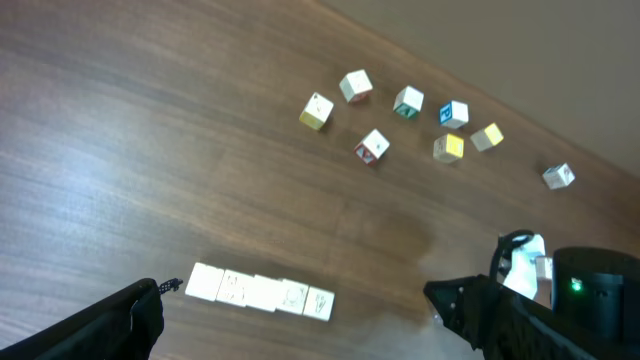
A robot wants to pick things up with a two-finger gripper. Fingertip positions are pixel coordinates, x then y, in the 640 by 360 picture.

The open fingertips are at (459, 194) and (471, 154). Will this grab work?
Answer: No

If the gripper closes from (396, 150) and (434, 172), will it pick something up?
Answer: No

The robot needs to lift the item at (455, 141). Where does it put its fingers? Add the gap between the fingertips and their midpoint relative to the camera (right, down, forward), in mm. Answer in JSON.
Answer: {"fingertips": [[435, 170], [449, 131]], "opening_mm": 75, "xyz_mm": [184, -46, 490]}

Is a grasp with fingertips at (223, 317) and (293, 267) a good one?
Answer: Yes

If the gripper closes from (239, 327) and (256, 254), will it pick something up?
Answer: Yes

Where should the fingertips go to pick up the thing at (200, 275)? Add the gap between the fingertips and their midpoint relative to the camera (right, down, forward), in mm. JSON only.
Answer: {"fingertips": [[255, 317], [266, 267]], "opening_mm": 52, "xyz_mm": [-65, 121, 351]}

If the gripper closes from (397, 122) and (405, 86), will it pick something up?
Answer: Yes

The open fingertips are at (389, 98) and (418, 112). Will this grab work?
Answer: Yes

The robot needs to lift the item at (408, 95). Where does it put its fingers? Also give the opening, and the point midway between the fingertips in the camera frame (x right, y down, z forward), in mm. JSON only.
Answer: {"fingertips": [[383, 93], [423, 117]], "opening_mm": 72, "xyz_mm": [124, -113, 487]}

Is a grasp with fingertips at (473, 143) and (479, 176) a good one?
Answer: No

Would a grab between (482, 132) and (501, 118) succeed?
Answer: No

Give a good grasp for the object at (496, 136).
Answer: [[479, 124], [485, 155]]

